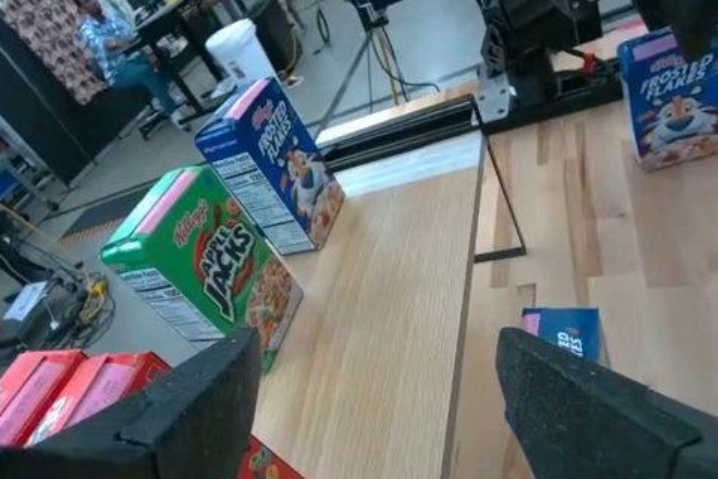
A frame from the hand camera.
Q: In the displayed image, does the green cereal box seen at (187, 252) lie down or up relative to the blue box seen at (253, 139)?
A: up B: down
A: B: down
Q: Is the width of the green cereal box seen at (187, 252) over 2 inches?
A: Yes B: No
A: A: Yes
Q: Which side of the image should the green cereal box seen at (187, 252) move toward to become horizontally centred?
A: left B: right
A: B: right
